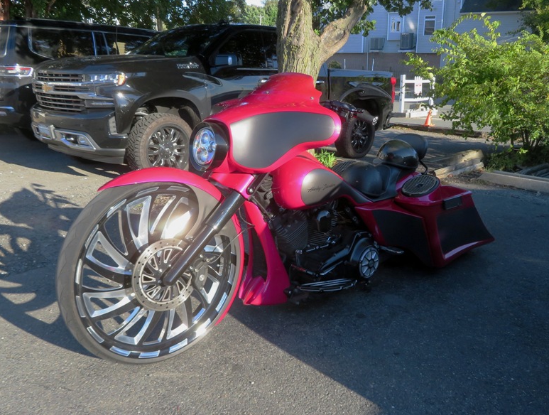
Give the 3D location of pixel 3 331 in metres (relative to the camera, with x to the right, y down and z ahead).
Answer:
(-1.74, 0.80, 3.35)

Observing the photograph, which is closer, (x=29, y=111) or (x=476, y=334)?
(x=476, y=334)

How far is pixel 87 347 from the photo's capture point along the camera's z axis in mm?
2710

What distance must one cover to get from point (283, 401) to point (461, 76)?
6.25m

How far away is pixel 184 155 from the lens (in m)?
7.12

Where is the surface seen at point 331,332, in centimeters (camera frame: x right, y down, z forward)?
(37, 80, 339)

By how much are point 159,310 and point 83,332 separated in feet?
1.42

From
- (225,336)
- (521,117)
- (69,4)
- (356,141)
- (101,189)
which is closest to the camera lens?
(101,189)

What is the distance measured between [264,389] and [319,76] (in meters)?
7.05

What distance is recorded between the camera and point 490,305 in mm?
3755

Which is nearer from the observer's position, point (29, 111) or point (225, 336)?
point (225, 336)

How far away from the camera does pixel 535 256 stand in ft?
15.2

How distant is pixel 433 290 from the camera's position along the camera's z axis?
398cm

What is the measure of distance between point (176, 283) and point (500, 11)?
3530 centimetres

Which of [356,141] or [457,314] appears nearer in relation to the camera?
[457,314]

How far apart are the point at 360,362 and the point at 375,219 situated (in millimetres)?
1094

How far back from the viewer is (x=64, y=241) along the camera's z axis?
265 cm

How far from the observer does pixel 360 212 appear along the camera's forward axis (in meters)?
3.71

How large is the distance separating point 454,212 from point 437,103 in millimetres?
4985

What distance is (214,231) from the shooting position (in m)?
2.85

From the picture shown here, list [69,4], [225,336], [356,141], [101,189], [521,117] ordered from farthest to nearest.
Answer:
[69,4]
[356,141]
[521,117]
[225,336]
[101,189]

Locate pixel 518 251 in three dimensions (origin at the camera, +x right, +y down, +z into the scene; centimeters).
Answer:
(219, 40, 473)

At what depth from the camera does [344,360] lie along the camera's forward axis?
308 cm
